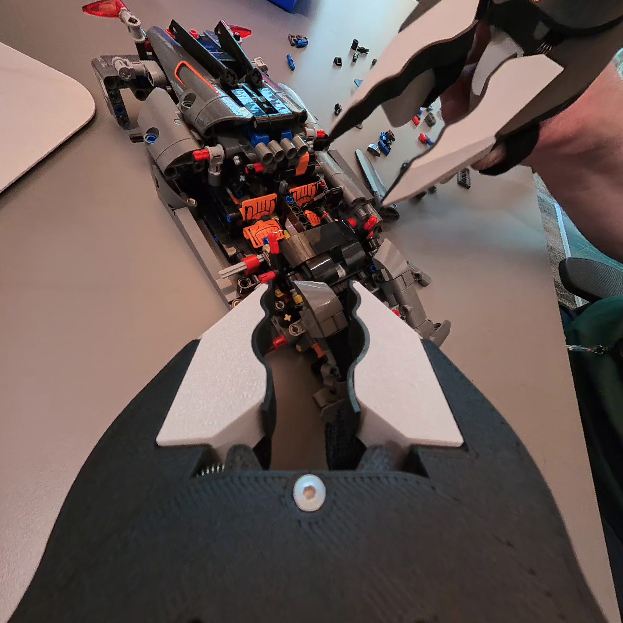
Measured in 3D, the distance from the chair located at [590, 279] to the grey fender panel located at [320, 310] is 53.5 centimeters.
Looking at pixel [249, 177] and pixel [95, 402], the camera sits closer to pixel [95, 402].
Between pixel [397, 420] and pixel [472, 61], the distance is 24.1 centimeters.
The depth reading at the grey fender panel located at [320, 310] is 12.7 centimeters.
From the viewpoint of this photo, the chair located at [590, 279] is 42.1 centimeters away.
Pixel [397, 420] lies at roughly 6.6 centimeters from the camera.
